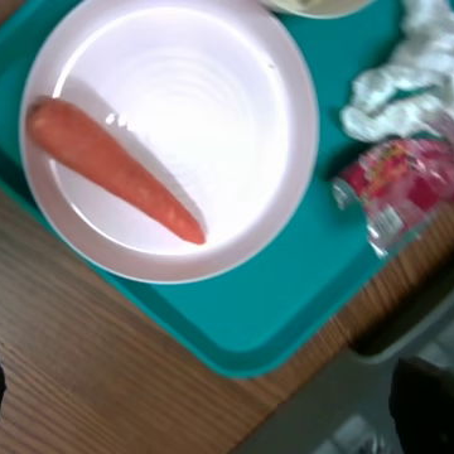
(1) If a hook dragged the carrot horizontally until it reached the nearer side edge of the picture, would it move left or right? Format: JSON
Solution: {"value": "left"}
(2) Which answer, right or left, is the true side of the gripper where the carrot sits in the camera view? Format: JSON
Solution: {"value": "left"}
